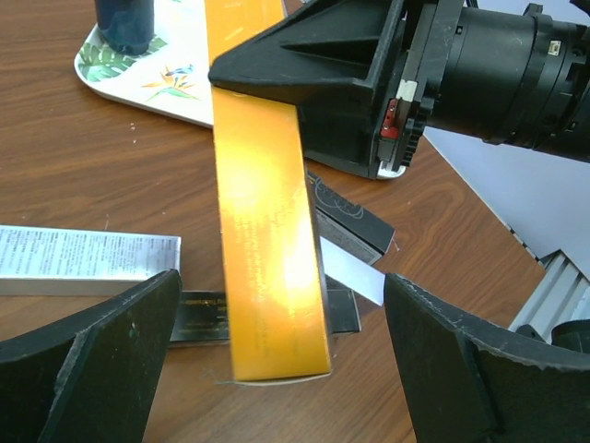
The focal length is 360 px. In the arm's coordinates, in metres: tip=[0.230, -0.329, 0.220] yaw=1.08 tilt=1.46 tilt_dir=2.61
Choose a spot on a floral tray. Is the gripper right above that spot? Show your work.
Floral tray: at (164, 80)
Going straight down, the gripper lands at: (281, 283)
Gap right in the image ~ -0.105 m
Gap up in the image ~ 0.347 m
Image right, in the arm's axes = (cos(yaw), sin(yaw)) = (cos(1.08), sin(1.08)) = (0.471, 0.882)
Image up, in the arm's axes = (-sin(yaw), cos(yaw)) = (-0.882, 0.471)
Move = gap right * image right + gap up * image up = -0.105 * (0.471, 0.882) + 0.347 * (-0.882, 0.471) = (-0.356, 0.071) m
Goal = tip + move = (0.230, -0.329) + (-0.356, 0.071) = (-0.126, -0.258) m
Distance to move = sqrt((-0.356)**2 + 0.071**2) = 0.363 m
Lined up (within 0.02 m)? 0.363 >= 0.02, so no
